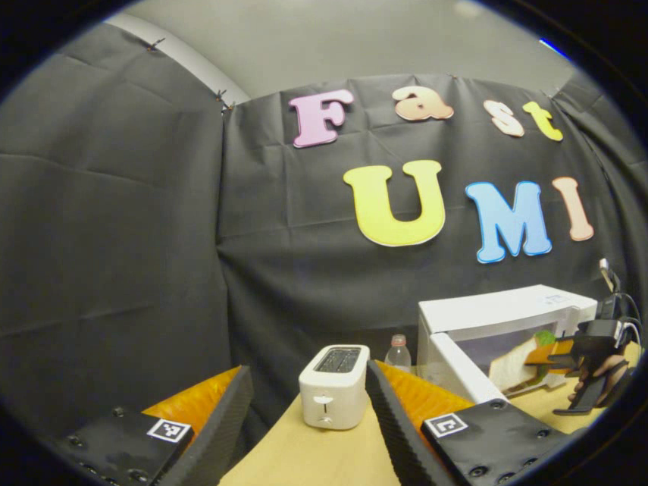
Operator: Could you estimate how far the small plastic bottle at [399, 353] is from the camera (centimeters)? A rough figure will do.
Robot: 50 cm.
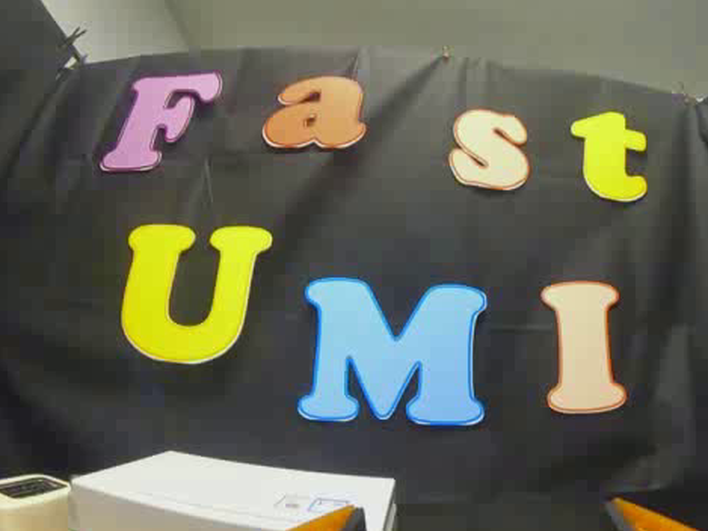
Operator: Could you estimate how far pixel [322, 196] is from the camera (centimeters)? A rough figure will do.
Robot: 102 cm.
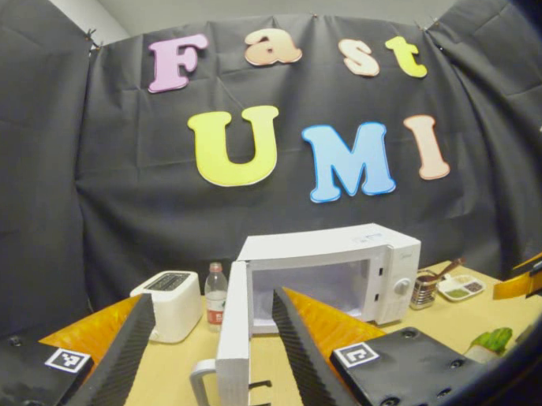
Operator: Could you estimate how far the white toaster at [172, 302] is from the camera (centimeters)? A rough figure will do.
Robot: 54 cm.
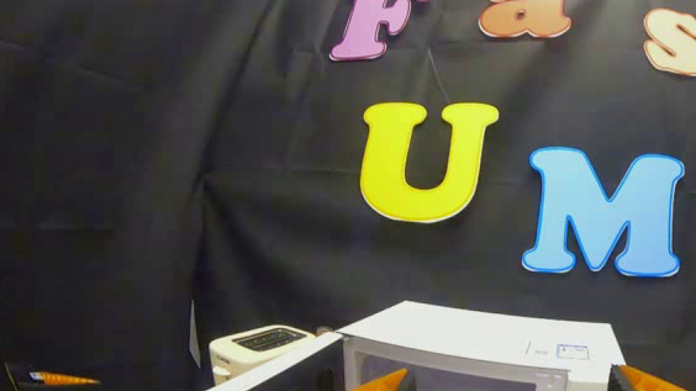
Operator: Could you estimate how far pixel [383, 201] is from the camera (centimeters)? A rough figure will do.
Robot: 92 cm.
